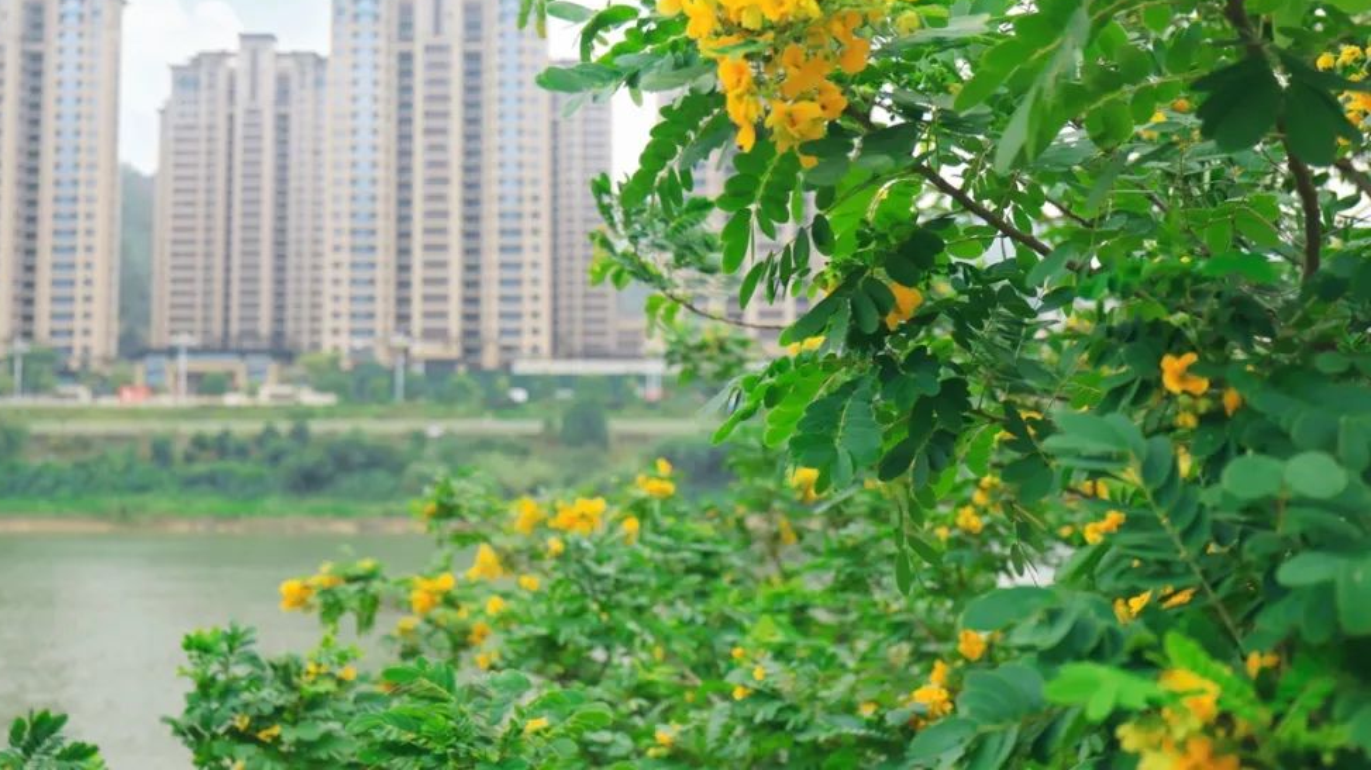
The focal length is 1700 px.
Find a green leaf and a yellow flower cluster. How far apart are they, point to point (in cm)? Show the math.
Green leaf: pixel (1239, 103), depth ≈ 92.2 cm
Yellow flower cluster: pixel (788, 23), depth ≈ 101.2 cm
Difference across the image ≈ 24.1 cm
Depth difference = 101.2 - 92.2 = 9.0 cm
Total distance = √(difference across the image² + depth difference²) = √(24.1² + 9.0²) = 25.7 cm
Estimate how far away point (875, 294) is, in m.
1.107
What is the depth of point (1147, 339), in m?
0.929
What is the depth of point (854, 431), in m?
1.082
